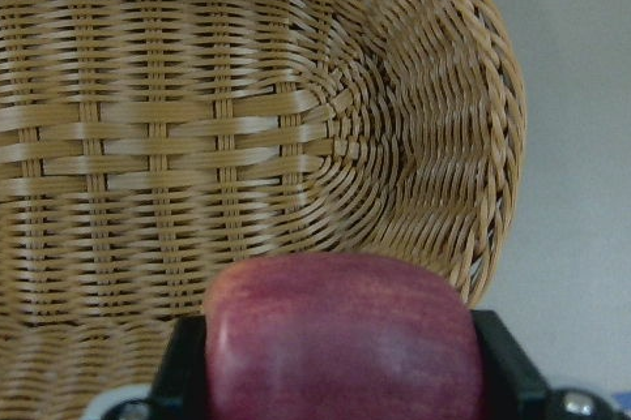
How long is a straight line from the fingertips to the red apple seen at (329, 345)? 1.3 in.
